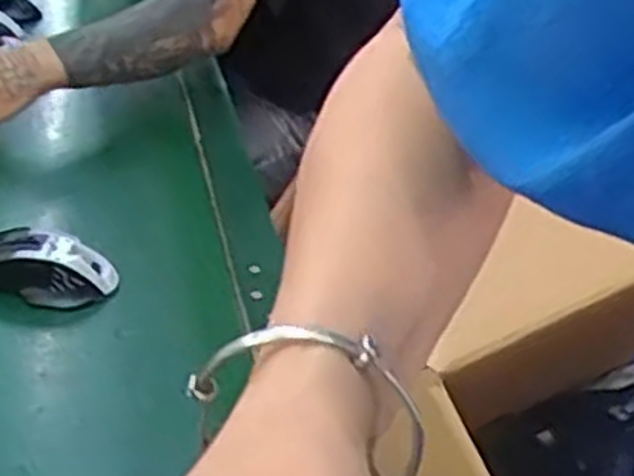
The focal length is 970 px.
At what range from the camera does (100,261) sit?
0.772m

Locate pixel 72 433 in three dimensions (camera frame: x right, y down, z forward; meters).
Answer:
(-0.160, 0.128, 0.625)

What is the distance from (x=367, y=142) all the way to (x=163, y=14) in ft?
2.559

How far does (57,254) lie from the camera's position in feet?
2.430

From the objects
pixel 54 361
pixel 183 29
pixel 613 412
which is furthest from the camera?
pixel 183 29

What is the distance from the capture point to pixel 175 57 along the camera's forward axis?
1088 mm

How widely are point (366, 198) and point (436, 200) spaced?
26 millimetres

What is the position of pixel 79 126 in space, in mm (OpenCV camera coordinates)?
(-254, -119, 1019)

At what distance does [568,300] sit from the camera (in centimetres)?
65.2

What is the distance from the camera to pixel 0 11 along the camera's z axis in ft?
3.940

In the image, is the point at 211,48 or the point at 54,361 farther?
the point at 211,48

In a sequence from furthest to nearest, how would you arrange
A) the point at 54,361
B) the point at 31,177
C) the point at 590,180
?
1. the point at 31,177
2. the point at 54,361
3. the point at 590,180

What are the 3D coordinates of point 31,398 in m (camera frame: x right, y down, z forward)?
(-0.192, 0.108, 0.641)

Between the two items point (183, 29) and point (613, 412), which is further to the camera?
point (183, 29)

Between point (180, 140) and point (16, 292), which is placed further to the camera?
point (180, 140)

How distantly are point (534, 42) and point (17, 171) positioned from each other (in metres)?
0.831

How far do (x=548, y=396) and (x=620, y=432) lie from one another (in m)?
0.064

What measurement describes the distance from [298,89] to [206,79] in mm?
343

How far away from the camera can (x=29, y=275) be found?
0.729 meters

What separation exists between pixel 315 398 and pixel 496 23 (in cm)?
9.7

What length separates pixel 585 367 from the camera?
2.805 ft

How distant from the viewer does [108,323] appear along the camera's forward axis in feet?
2.400

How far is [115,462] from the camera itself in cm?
62.0
